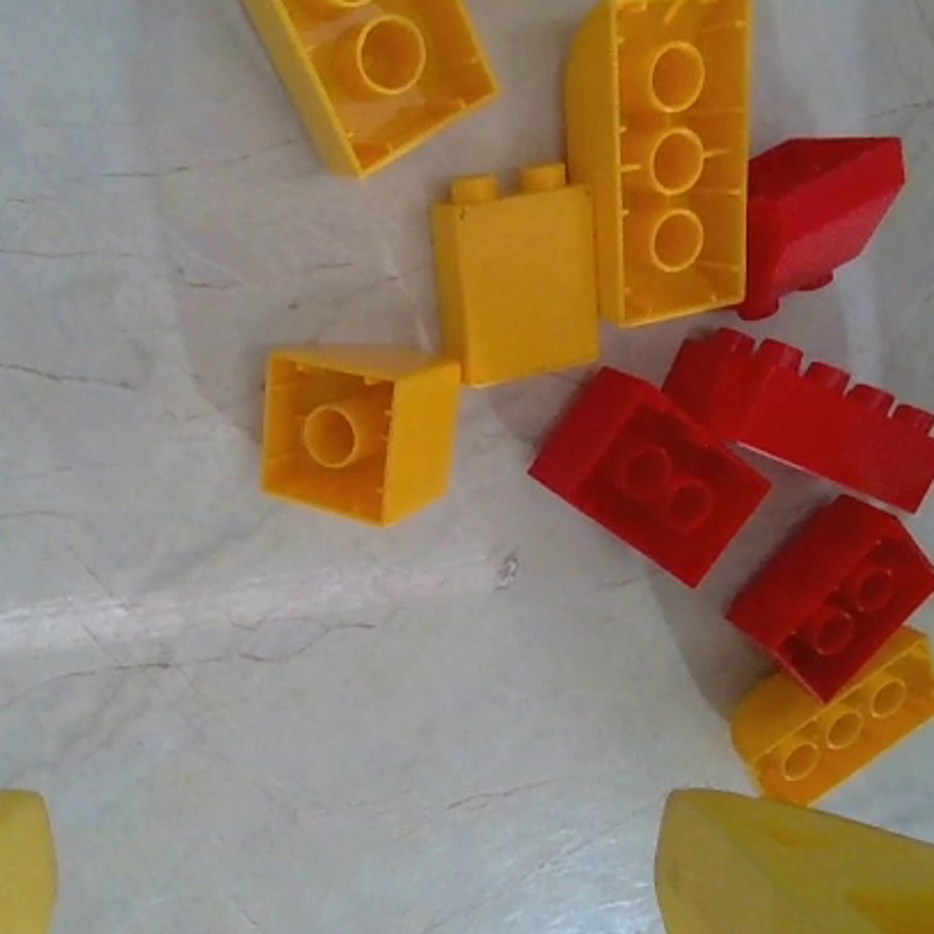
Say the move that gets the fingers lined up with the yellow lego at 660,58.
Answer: 62mm right, 73mm up
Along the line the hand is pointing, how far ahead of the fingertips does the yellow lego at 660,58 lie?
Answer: approx. 130mm
